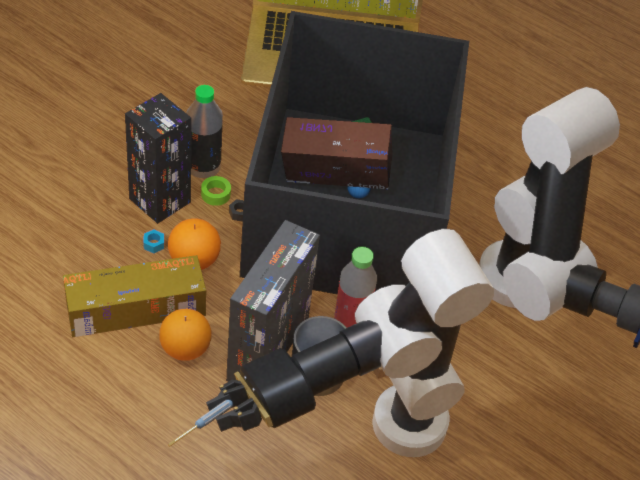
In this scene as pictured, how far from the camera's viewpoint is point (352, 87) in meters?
2.106

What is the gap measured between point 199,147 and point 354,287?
40.0cm

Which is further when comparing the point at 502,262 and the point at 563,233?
the point at 502,262

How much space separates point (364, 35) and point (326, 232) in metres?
0.396

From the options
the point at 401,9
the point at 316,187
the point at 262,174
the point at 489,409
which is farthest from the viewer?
the point at 401,9

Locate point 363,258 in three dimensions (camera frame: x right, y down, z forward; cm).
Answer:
(6.3, 2.7, 174.8)

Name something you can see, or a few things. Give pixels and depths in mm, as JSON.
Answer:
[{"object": "box", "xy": [158, 157], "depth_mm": 1858}, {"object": "bottle", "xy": [355, 286], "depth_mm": 1771}]

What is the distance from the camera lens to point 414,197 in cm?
205.8

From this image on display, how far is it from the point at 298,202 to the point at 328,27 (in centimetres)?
39.2

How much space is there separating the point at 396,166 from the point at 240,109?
0.988 ft

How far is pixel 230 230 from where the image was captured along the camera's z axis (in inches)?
77.93

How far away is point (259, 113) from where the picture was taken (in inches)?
85.02

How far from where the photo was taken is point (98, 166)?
204.5 centimetres

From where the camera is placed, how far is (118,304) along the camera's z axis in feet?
5.857

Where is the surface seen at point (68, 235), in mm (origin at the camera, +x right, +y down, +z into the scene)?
(-405, -7, 1944)

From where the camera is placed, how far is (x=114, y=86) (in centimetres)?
217.1

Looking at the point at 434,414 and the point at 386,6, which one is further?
the point at 386,6

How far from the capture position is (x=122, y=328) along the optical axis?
6.015 feet
